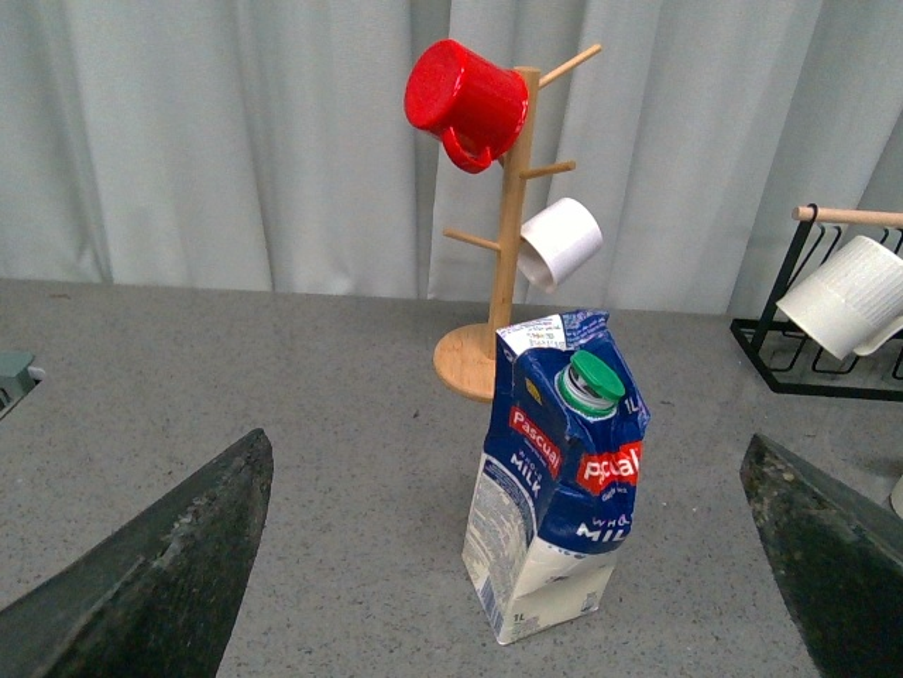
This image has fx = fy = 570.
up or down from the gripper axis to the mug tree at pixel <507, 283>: down
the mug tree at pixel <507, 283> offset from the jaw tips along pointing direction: 41.2 cm
